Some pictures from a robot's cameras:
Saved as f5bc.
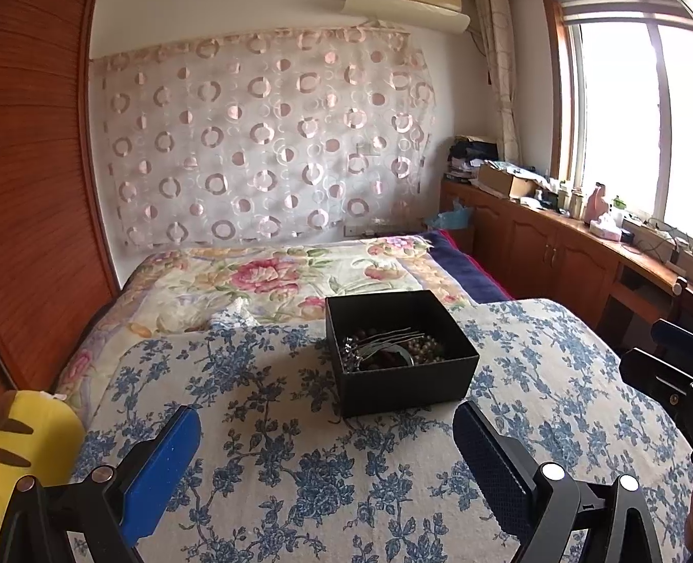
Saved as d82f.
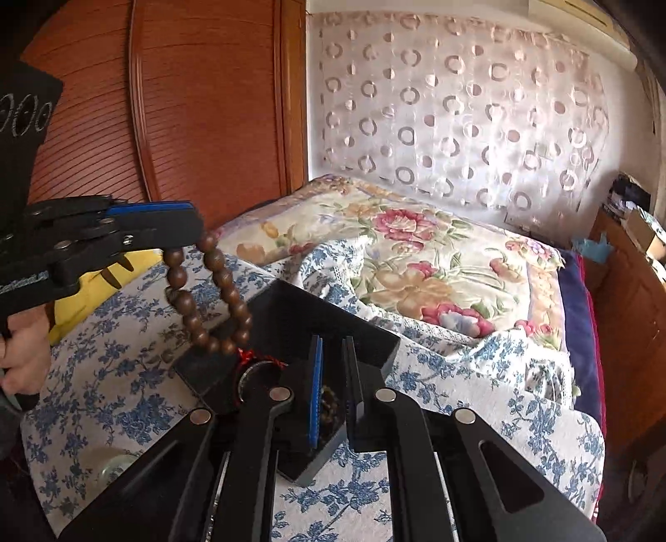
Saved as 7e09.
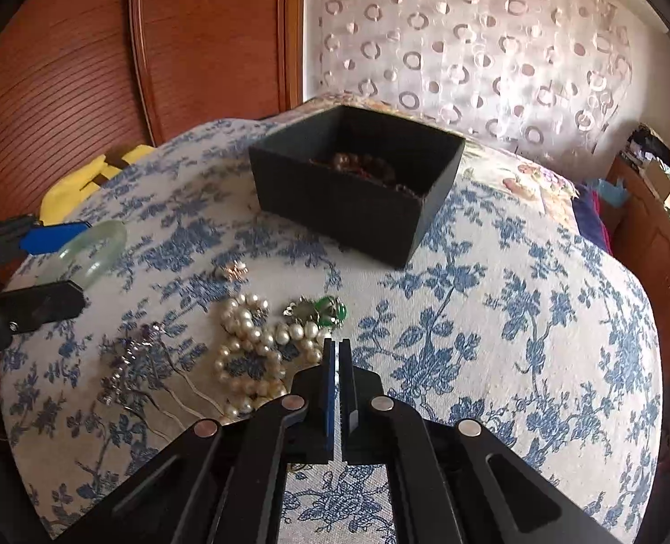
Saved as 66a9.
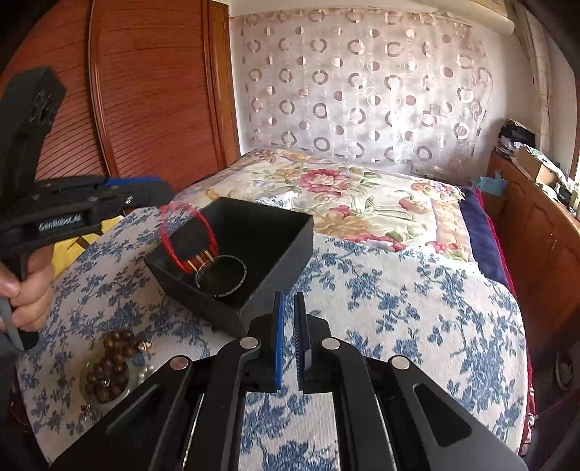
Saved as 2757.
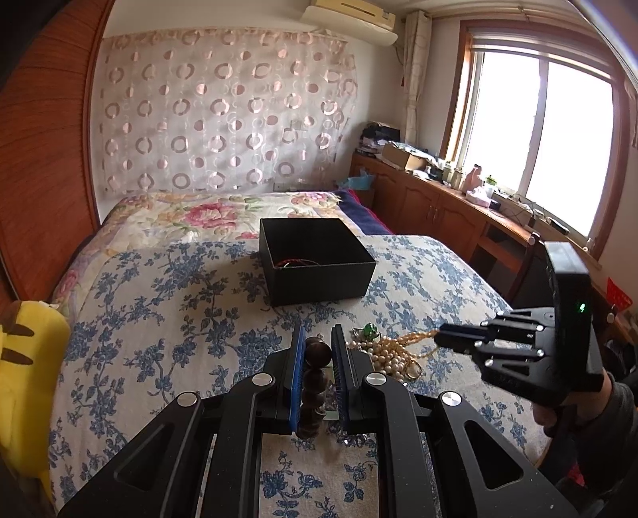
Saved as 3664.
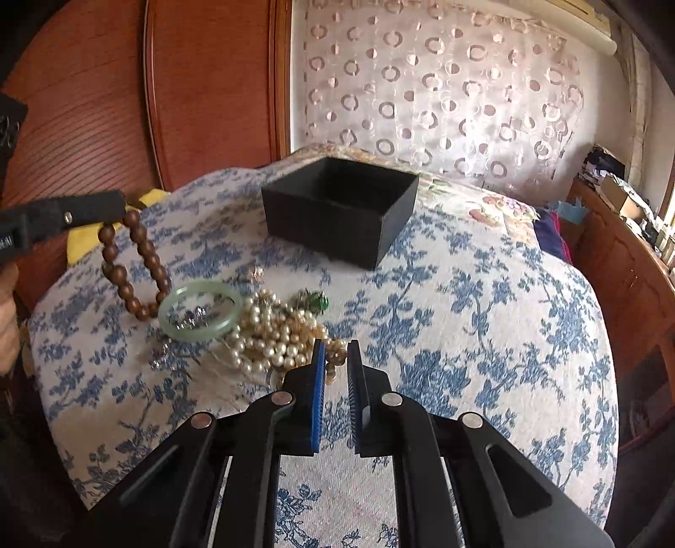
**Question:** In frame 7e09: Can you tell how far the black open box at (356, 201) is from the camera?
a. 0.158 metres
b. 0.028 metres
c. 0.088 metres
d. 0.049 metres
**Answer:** a. 0.158 metres

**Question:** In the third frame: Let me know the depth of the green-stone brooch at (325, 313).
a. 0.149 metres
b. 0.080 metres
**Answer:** a. 0.149 metres

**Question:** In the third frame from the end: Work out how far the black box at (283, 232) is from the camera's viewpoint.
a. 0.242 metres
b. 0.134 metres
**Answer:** a. 0.242 metres

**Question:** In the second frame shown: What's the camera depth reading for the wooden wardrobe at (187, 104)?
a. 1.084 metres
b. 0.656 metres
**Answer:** b. 0.656 metres

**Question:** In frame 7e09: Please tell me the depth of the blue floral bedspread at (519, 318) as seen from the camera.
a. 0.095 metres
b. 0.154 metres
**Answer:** b. 0.154 metres

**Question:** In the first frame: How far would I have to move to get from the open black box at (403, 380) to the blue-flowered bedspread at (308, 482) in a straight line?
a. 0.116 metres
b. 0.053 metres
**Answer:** a. 0.116 metres

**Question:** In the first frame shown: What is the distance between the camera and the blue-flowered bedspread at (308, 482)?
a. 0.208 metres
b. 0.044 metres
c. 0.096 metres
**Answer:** a. 0.208 metres

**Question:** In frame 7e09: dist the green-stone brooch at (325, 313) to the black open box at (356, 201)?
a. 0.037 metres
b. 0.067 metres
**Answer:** b. 0.067 metres

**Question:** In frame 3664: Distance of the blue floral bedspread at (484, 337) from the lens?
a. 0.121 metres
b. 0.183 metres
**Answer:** b. 0.183 metres

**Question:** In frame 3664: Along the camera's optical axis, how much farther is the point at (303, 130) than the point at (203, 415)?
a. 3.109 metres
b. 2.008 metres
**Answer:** b. 2.008 metres

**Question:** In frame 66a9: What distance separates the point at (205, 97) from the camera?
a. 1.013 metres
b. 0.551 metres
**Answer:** a. 1.013 metres

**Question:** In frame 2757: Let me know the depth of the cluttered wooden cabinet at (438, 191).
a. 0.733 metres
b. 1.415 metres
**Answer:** b. 1.415 metres

